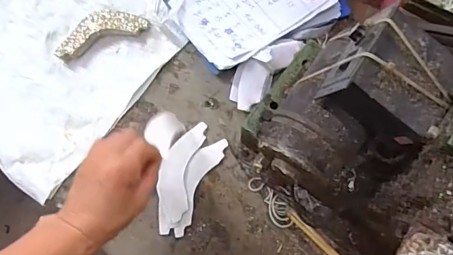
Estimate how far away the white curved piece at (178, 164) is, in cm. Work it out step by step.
Opposite edges: (197, 123), (172, 223)
Actual size ≈ 13.7 cm
Apparent size = √((197 - 172)² + (223 - 123)²) = 103 px
Focal length ≈ 390 px
Depth = focal length · actual size / apparent size = 390 · 13.7 / 103 = 51.9 cm
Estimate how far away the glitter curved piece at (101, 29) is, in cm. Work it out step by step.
Opposite edges: (54, 54), (147, 19)
Actual size ≈ 14.4 cm
Apparent size = √((147 - 54)² + (54 - 19)²) = 99 px
Depth = focal length · actual size / apparent size = 390 · 14.4 / 99 = 56.7 cm
